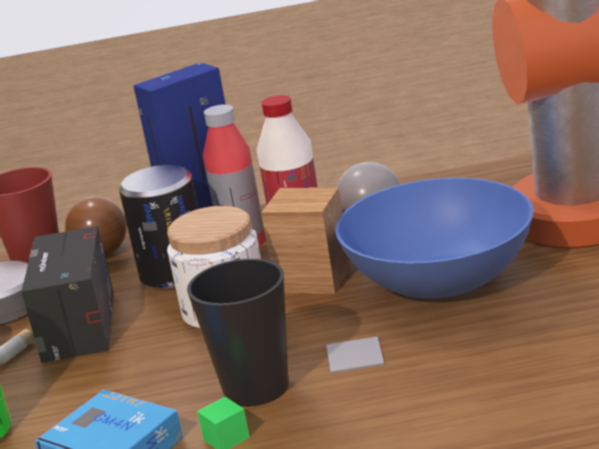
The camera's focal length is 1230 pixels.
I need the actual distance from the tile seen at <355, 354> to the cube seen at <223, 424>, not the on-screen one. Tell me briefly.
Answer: 158 millimeters or so.
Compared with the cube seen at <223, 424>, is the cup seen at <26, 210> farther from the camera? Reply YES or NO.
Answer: YES
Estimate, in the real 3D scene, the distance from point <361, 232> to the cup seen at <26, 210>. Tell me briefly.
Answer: About 357 millimeters apart.
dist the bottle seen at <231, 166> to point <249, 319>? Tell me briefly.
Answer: Straight line: 314 millimeters.
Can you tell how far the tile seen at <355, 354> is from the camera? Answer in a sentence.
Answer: That's 1075 millimeters.
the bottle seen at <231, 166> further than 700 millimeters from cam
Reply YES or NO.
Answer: YES
